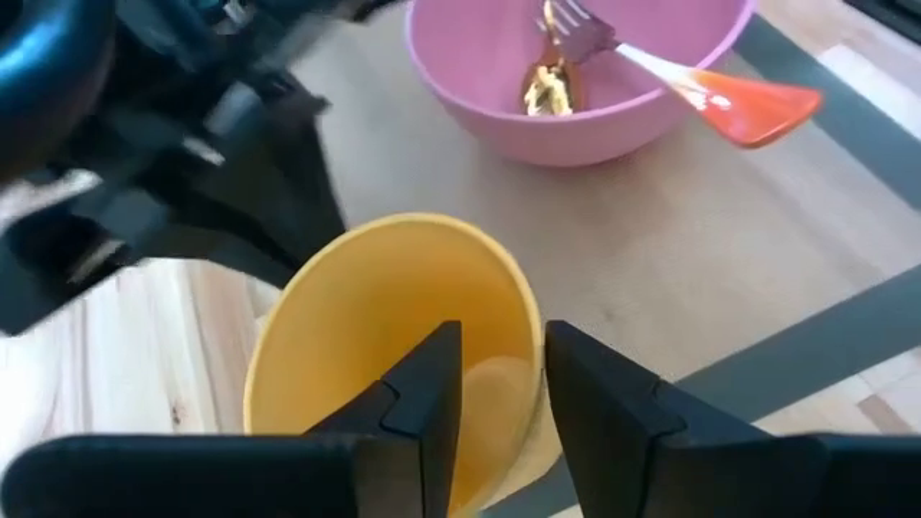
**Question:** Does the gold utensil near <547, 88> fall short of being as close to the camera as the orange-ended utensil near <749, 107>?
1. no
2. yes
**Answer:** 2

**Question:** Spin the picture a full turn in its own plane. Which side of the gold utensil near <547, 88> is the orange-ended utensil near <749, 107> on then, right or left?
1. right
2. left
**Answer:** 1

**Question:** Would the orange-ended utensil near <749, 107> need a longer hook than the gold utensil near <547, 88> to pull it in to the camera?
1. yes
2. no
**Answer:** 2

